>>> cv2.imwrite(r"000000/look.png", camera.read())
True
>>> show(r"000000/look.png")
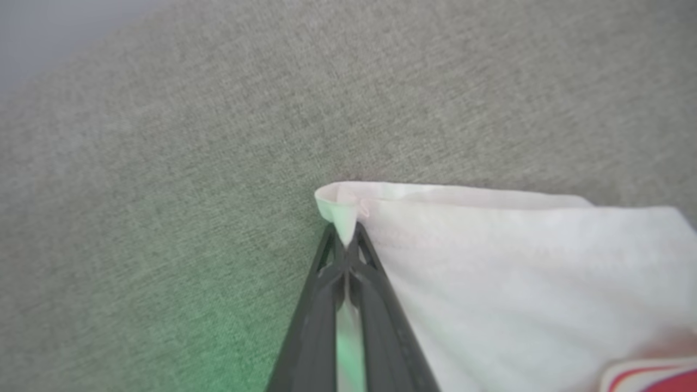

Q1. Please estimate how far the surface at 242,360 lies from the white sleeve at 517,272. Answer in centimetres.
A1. Approximately 10.5 cm.

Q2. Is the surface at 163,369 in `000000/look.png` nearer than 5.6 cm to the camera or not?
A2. No.

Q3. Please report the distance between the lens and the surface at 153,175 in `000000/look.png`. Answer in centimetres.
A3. Approximately 9.2 cm.

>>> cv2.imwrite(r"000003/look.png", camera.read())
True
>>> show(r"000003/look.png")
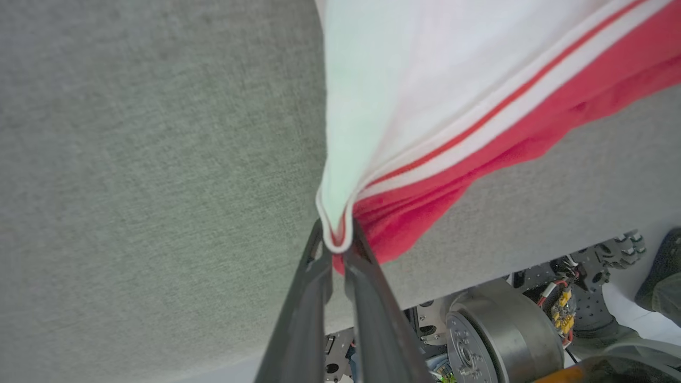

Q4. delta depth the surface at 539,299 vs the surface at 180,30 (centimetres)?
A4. Approximately 35.7 cm.

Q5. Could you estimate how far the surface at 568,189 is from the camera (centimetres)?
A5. Approximately 14.9 cm.

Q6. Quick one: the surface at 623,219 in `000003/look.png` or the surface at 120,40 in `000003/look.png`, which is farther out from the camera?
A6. The surface at 623,219 in `000003/look.png`.

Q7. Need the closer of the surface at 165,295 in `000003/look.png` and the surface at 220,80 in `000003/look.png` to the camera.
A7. The surface at 220,80 in `000003/look.png`.

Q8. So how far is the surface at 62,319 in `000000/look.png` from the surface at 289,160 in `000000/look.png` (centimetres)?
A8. Approximately 9.9 cm.

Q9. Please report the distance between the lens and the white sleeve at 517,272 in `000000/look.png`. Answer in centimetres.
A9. Approximately 9.6 cm.

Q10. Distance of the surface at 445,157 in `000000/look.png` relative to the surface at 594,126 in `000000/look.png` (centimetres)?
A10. Approximately 6.6 cm.

